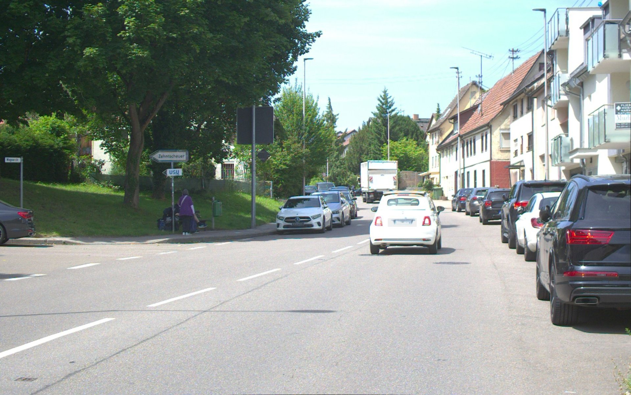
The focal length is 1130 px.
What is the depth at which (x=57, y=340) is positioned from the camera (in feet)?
37.2

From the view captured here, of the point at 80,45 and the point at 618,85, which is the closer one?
the point at 80,45

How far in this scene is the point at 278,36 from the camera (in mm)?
43068

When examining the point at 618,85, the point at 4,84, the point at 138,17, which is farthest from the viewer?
the point at 618,85

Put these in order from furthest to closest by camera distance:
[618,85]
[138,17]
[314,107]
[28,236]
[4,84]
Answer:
[314,107] → [618,85] → [4,84] → [138,17] → [28,236]

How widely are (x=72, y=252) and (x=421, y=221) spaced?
29.5 feet

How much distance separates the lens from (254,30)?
4371 centimetres

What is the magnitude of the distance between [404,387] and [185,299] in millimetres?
7355

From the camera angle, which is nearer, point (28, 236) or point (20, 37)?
point (28, 236)

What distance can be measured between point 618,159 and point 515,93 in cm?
3563

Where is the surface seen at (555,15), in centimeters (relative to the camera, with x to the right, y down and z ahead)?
(1190, -867, 5523)

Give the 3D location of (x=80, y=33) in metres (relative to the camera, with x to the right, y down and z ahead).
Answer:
(-7.41, -5.05, 35.83)

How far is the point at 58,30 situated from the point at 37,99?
290 centimetres

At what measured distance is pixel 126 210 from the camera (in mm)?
41389

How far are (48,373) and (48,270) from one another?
13.4m

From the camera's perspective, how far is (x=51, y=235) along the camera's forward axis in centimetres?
3526

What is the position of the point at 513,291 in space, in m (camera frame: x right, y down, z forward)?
(3.01, 1.47, 16.92)

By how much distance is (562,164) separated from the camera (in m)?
58.6

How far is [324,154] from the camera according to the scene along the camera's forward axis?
2931 inches

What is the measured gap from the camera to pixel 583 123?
49.4 m

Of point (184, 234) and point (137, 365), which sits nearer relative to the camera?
point (137, 365)

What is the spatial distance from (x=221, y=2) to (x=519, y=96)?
40.4m

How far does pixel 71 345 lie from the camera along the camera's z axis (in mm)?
10943
